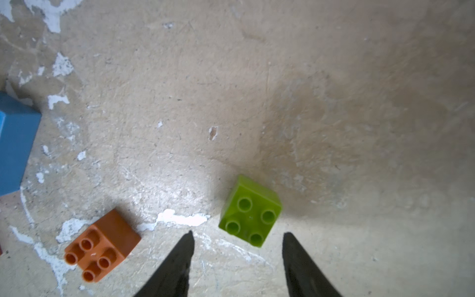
* **vertical error from the tool axis to the orange brick @ (103, 246), wrist view:** 2.1 cm down
* **vertical error from the tool axis to the lime brick @ (250, 212), wrist view:** 1.8 cm up
* **the lime brick @ (250, 212) left-right offset from the gripper axis:** 0.7 cm right
* **the orange brick @ (103, 246) depth along approach from the jaw tips:** 1.2 cm
* **the orange brick @ (103, 246) sideways distance from gripper:** 9.3 cm left
